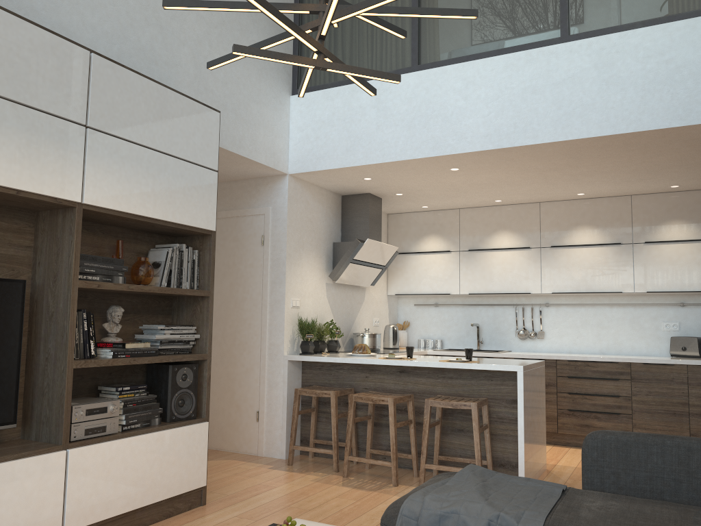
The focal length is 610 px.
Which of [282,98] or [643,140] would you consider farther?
[282,98]

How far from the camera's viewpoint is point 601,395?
18.3ft

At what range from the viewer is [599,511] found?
2.34 meters

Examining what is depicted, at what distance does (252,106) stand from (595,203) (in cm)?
348

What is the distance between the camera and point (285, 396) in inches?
199

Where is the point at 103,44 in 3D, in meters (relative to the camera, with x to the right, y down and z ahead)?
(-1.45, -1.28, 3.56)

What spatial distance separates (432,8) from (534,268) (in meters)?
4.54

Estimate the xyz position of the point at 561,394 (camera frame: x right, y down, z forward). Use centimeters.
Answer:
(200, 125, 575)

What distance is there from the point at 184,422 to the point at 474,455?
216cm

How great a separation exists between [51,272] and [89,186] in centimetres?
47

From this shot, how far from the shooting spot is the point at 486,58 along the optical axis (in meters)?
4.51

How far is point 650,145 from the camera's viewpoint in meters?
4.28

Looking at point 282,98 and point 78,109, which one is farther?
point 282,98

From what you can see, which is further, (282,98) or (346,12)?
(282,98)

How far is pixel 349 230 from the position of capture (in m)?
6.02

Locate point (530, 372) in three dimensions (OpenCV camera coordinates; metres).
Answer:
(1.29, 0.79, 4.37)

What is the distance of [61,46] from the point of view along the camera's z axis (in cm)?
293

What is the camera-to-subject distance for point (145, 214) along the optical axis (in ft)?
11.0

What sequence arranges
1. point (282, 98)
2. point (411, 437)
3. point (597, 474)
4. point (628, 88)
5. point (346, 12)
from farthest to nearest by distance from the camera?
point (282, 98) > point (411, 437) > point (628, 88) > point (597, 474) > point (346, 12)

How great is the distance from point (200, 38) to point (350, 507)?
3324 mm

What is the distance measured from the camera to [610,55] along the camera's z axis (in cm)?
410

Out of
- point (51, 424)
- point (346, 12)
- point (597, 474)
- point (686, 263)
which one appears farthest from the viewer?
point (686, 263)

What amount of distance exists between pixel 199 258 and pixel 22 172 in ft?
4.37
